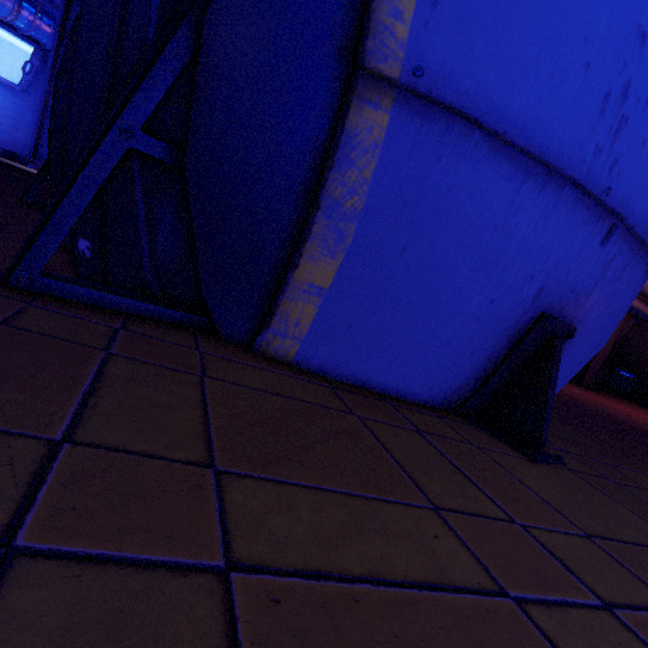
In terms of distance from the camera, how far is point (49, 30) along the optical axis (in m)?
29.4

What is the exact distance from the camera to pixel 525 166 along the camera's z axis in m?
2.74

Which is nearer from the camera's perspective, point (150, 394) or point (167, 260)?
point (150, 394)

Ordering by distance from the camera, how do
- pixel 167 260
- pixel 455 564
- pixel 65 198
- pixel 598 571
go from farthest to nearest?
1. pixel 167 260
2. pixel 65 198
3. pixel 598 571
4. pixel 455 564

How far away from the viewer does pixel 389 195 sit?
264cm

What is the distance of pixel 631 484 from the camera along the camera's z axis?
11.2 feet

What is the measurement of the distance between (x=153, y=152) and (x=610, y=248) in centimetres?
310

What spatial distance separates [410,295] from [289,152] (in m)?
1.11

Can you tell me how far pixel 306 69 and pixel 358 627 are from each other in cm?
257

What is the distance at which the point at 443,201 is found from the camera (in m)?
2.69

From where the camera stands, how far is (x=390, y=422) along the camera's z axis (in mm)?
2631

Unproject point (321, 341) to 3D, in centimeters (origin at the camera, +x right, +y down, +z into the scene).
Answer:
(-2, 13, 298)

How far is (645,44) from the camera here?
9.81 feet

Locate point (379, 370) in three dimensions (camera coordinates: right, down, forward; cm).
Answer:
(39, 35, 315)

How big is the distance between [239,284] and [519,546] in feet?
6.89

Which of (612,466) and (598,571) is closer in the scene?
(598,571)

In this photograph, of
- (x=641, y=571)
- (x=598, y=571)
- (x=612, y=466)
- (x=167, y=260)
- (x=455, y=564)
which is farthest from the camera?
(x=612, y=466)

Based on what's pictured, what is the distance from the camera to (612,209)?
3117 millimetres

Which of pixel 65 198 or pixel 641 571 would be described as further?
pixel 65 198

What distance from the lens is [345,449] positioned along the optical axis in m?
1.96

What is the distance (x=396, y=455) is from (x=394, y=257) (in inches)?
47.1

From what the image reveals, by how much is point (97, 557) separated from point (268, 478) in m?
0.64

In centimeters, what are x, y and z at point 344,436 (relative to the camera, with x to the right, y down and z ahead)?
(10, 55, 211)
